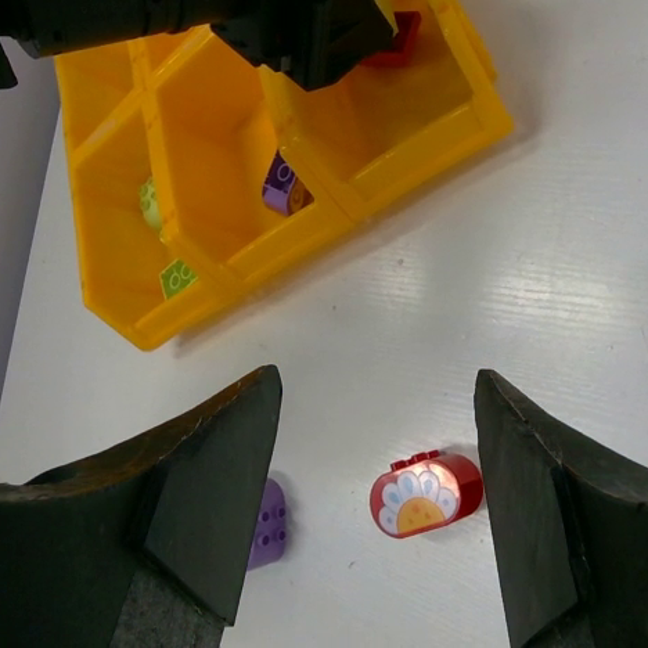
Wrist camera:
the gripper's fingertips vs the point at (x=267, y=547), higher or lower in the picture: higher
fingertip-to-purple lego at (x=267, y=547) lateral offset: left 3 in
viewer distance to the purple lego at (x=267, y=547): 15 in
